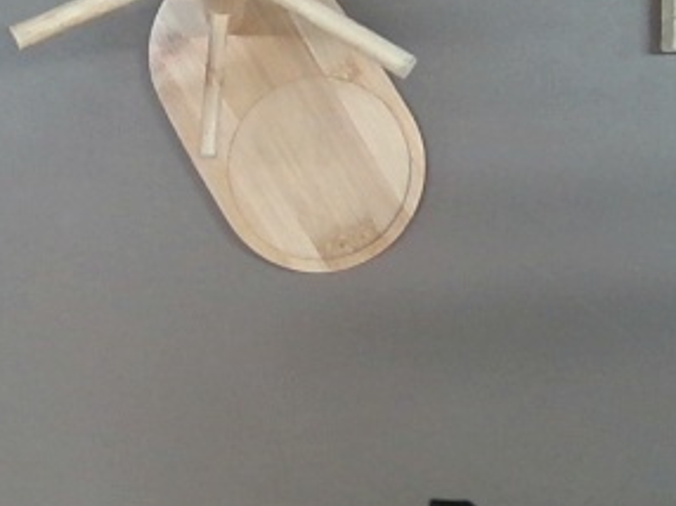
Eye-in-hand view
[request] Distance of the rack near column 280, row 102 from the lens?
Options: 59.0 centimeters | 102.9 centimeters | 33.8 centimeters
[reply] 59.0 centimeters
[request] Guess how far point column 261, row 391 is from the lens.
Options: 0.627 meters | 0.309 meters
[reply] 0.627 meters
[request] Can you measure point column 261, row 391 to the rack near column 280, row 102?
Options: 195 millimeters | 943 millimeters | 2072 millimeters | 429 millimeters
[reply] 195 millimeters
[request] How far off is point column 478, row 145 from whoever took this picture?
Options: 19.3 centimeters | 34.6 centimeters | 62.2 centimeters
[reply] 62.2 centimeters
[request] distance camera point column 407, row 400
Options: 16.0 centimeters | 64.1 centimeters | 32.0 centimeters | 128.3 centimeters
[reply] 64.1 centimeters
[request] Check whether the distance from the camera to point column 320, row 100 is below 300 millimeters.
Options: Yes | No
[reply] No
